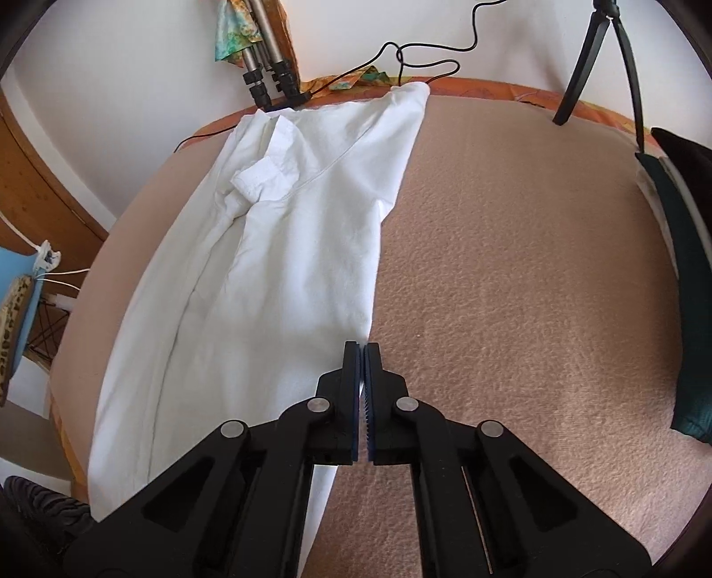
Input: Give the depth of the surface at column 139, row 165 relative to the camera. A rough figure will do.
Output: 63 centimetres
Input: Okay, how far behind the surface at column 465, row 414 does the surface at column 338, row 164 sit? A rough figure will do.
Output: 9 centimetres
Input: Is the surface at column 537, row 79 further away from the camera than the surface at column 220, row 371?
Output: yes
Input: Could you estimate how far the surface at column 212, row 197 is from the camera? A rough figure will do.
Output: 22 centimetres
Input: What's the distance to the surface at column 332, row 165 from the camera position? A rough figure will do.
Output: 19 centimetres
Input: Judging from the image, how far is the surface at column 465, row 414 from the surface at column 537, row 79? A rough figure will do.
Output: 42 centimetres
